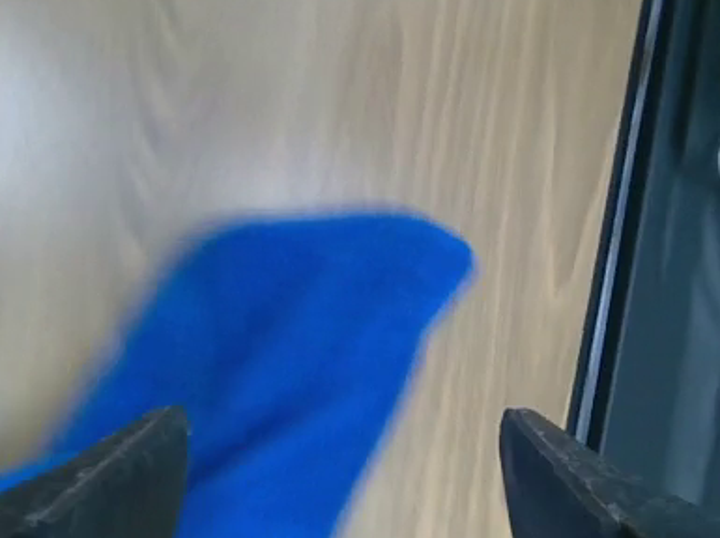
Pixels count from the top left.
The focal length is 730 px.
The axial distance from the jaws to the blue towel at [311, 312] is 4 inches.
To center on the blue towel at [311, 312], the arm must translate left.
